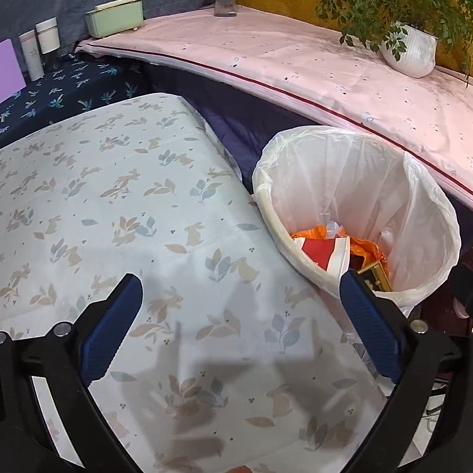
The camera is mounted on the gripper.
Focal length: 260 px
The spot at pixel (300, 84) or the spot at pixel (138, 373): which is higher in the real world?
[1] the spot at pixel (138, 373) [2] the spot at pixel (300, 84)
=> [2] the spot at pixel (300, 84)
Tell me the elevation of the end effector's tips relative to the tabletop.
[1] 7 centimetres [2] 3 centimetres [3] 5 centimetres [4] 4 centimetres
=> [1] 7 centimetres
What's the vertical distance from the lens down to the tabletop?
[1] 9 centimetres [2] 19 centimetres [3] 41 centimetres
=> [2] 19 centimetres
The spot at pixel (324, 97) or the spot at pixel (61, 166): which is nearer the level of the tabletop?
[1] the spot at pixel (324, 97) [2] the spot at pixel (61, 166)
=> [2] the spot at pixel (61, 166)
